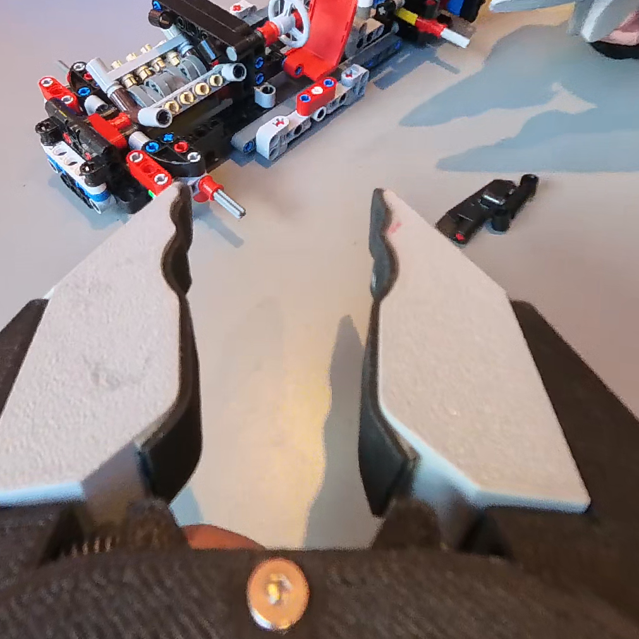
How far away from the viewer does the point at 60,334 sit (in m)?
0.083

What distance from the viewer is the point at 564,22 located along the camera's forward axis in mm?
296

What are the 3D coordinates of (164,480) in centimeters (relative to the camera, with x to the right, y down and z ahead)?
(-2.3, 2.2, 7.5)

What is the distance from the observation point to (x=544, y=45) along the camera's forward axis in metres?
0.283

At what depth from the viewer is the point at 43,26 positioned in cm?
25.8

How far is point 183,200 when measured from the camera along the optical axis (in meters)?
0.118

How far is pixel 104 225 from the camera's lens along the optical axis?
204 millimetres

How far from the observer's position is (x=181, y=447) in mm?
76

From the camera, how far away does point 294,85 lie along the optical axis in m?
0.243

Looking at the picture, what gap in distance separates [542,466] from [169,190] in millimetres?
95

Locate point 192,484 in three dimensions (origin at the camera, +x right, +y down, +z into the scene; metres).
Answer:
(-0.041, 0.050, 0.166)

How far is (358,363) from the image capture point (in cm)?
18.9

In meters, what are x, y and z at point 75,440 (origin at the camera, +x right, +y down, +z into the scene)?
(-0.033, 0.016, 0.069)
